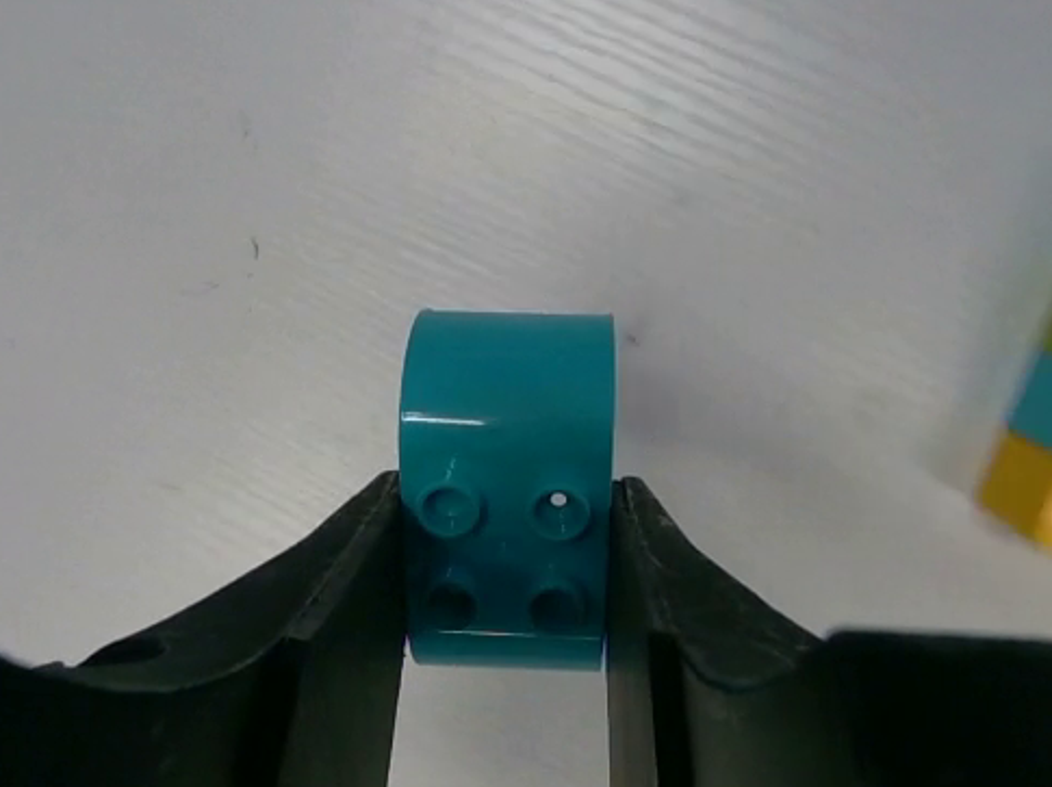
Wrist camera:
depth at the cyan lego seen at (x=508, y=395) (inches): 4.8
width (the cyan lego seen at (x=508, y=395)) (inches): 1.2
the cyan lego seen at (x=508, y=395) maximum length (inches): 2.1
